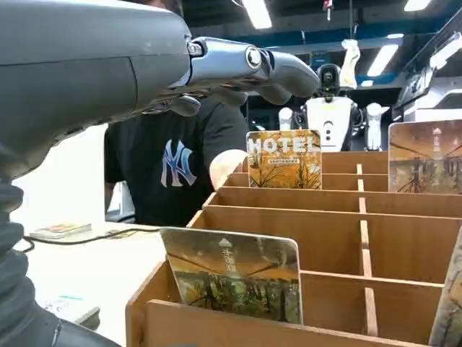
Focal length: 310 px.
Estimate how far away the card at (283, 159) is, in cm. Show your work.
Physical size ≈ 4.9 cm
Edge pixels: (247, 159), (321, 159)
Size in the image = 321 − 247 = 74 px
Distance from the camera = focal length × physical size / size in the image = 310 × 4.9 / 74 = 20.5 cm
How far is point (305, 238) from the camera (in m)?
0.17
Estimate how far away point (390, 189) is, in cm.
18.7
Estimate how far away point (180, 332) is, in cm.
12.4
